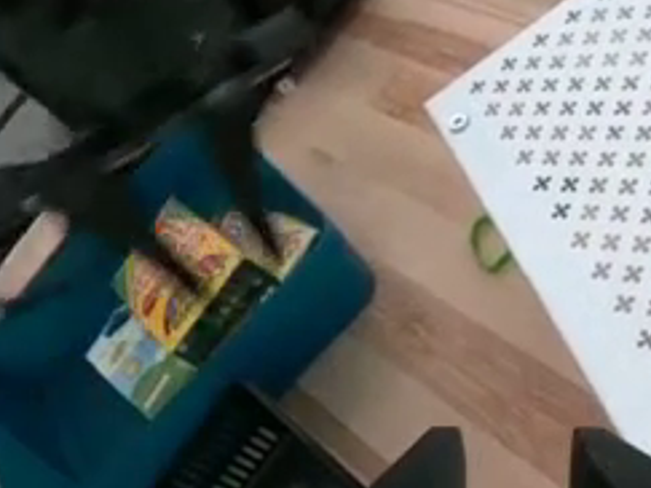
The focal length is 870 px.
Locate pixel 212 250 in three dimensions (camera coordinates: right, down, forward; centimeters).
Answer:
(-6.4, 0.5, 52.9)

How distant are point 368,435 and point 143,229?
0.563 ft

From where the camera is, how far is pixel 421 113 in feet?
1.926

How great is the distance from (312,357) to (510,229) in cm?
23.9

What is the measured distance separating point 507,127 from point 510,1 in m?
0.286

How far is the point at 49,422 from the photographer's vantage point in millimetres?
630

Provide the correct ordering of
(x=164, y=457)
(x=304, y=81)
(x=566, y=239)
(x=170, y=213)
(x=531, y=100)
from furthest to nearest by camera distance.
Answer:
(x=304, y=81) → (x=170, y=213) → (x=164, y=457) → (x=531, y=100) → (x=566, y=239)

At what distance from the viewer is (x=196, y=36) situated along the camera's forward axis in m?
0.369

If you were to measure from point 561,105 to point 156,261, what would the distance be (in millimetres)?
194

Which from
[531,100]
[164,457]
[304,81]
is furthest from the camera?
[304,81]

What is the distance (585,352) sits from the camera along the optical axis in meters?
0.272

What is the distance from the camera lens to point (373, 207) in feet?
1.869

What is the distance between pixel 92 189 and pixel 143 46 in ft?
0.211

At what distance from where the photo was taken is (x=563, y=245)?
29.7cm

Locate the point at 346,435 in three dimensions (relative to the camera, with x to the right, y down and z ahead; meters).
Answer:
(0.013, 0.108, 0.489)

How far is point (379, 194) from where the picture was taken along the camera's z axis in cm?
57.4

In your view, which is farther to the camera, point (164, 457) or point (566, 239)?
point (164, 457)

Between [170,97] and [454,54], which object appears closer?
[170,97]

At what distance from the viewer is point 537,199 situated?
12.37 inches

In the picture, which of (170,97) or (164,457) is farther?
(164,457)

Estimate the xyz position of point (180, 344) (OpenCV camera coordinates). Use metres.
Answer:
(-0.081, 0.058, 0.511)

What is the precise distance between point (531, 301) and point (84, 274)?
12.74 inches

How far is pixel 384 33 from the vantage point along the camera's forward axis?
654 mm
